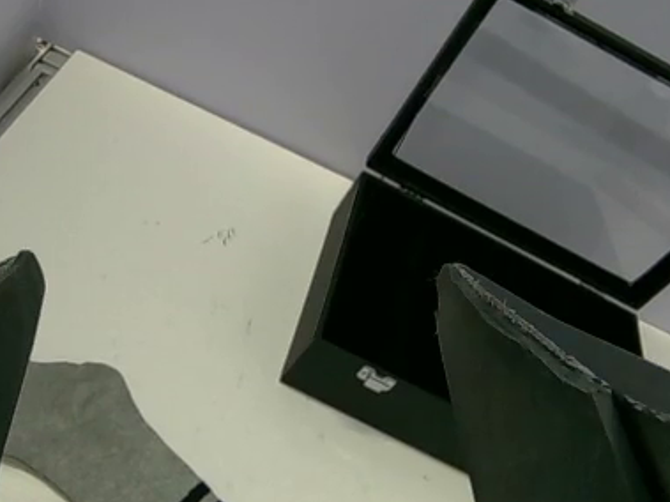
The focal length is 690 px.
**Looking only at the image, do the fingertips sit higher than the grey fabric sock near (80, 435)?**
Yes

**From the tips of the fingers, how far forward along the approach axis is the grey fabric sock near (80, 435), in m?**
0.108 m

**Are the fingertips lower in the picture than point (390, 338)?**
No

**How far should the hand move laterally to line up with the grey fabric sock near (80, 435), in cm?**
Left: 13.5 cm

